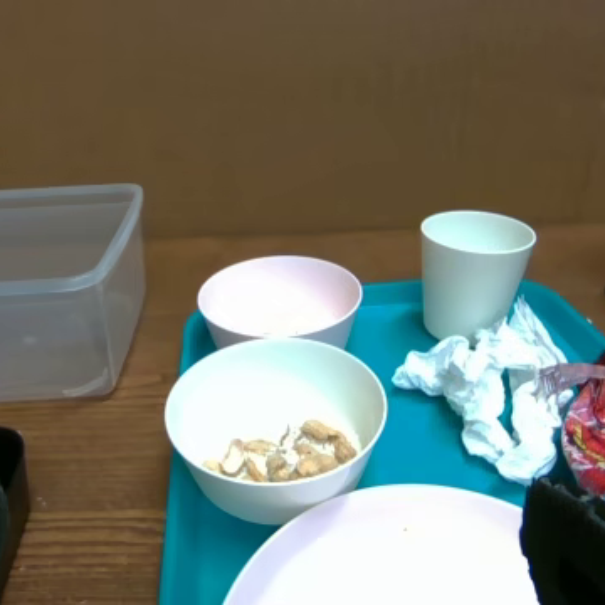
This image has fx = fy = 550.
the cup aperture needed (millimetres):
65
the bowl located at 273,384 to the cup located at 483,234 straight line (millimetres):
198
closest between the bowl located at 273,384 and the cup:
bowl
